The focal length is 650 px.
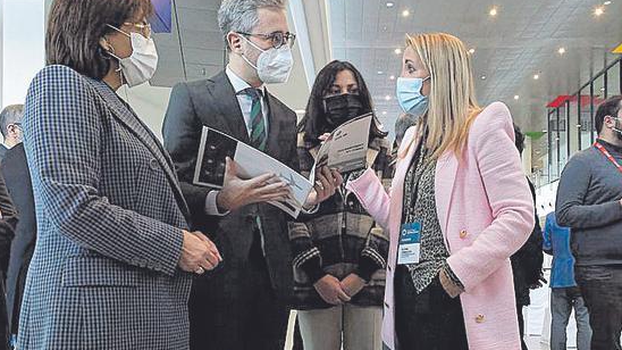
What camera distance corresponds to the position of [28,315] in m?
1.21

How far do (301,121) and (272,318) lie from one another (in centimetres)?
77

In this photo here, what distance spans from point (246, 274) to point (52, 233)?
54cm

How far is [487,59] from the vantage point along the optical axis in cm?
1261

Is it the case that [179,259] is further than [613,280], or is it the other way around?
[613,280]

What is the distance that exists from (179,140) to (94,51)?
383 mm

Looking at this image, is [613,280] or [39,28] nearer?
[613,280]

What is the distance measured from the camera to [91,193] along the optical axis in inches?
46.1

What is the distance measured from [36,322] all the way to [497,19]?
10527mm

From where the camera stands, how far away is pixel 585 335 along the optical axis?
4322 millimetres

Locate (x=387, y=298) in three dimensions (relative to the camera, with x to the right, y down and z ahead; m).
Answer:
(0.19, 0.31, 1.60)

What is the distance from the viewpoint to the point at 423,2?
10.1 m

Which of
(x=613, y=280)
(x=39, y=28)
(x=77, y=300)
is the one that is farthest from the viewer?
(x=39, y=28)

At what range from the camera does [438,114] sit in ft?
5.39

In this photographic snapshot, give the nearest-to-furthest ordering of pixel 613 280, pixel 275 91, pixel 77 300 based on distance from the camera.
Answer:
pixel 77 300, pixel 613 280, pixel 275 91

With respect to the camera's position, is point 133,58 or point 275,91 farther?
point 275,91

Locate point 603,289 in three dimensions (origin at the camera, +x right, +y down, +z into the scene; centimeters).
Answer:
(118, 46, 255)

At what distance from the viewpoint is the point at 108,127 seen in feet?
4.18

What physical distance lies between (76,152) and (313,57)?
24.7ft

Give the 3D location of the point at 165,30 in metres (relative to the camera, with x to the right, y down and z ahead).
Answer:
(-0.88, -0.87, 4.04)

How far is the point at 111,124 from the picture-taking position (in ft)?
4.19

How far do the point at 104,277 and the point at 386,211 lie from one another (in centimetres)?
90

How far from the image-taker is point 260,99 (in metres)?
1.83
